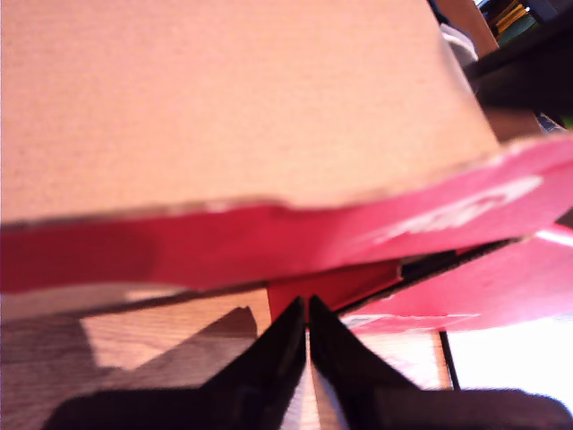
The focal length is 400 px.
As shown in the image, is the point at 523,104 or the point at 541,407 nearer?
the point at 541,407

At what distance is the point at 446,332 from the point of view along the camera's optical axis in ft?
0.855

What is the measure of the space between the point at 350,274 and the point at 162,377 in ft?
0.257

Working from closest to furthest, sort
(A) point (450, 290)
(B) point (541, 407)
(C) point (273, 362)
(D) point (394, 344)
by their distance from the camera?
(B) point (541, 407)
(C) point (273, 362)
(A) point (450, 290)
(D) point (394, 344)

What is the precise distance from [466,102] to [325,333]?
0.065m

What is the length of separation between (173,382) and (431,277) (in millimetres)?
100

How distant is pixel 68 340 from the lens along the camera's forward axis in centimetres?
13.4

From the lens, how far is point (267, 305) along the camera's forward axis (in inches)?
7.43

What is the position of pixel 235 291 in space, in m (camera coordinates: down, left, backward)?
(0.031, 0.027, -0.182)

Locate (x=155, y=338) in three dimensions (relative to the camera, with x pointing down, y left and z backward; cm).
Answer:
(4.3, 5.3, -15.2)

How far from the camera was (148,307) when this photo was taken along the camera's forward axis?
155 mm

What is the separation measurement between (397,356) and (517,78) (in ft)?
0.495

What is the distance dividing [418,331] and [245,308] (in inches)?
4.34

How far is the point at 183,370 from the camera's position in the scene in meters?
0.152

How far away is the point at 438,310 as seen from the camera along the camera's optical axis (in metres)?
0.164

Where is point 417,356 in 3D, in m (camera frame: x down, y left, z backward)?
(0.078, -0.070, -0.236)

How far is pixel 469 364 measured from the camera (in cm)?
26.1

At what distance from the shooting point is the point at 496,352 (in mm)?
289

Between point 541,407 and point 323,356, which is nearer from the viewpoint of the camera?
point 541,407

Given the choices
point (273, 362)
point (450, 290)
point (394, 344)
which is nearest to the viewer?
point (273, 362)

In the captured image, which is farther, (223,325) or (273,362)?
(223,325)

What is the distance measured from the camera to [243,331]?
0.573 feet
